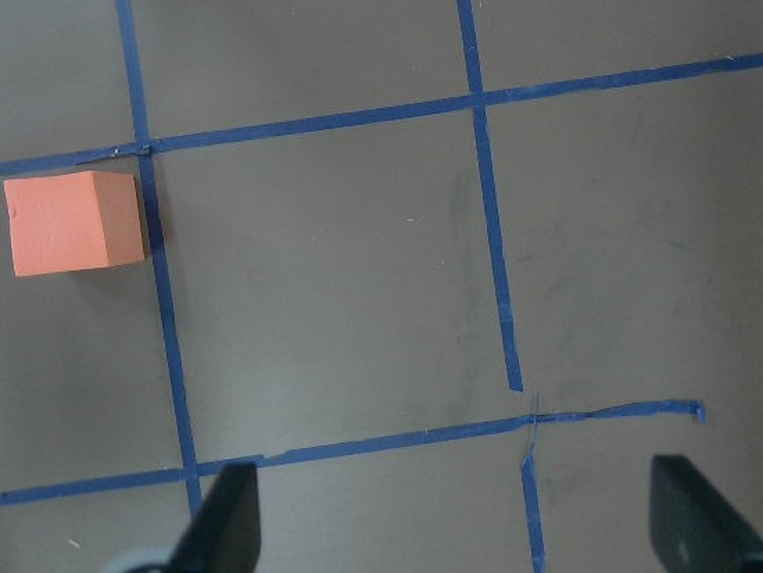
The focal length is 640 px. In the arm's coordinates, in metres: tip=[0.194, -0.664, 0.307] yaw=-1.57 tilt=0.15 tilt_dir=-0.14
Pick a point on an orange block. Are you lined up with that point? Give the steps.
Orange block: at (76, 219)
Spot straight below the gripper: (415, 339)
Error right in the picture ~ -0.213 m
Error up in the picture ~ 0.087 m
Picture right, in the arm's axes = (cos(yaw), sin(yaw)) = (cos(-1.57), sin(-1.57)) = (0.001, -1.000)
Picture up, in the arm's axes = (-sin(yaw), cos(yaw)) = (1.000, 0.001)
Move = error right * picture right + error up * picture up = -0.213 * (0.001, -1.000) + 0.087 * (1.000, 0.001) = (0.087, 0.213) m
Target = tip + move = (0.194, -0.664) + (0.087, 0.213) = (0.281, -0.451) m
Length of the move = sqrt(0.087**2 + 0.213**2) = 0.230 m
Lined up (within 0.02 m)? 0.230 >= 0.02, so no
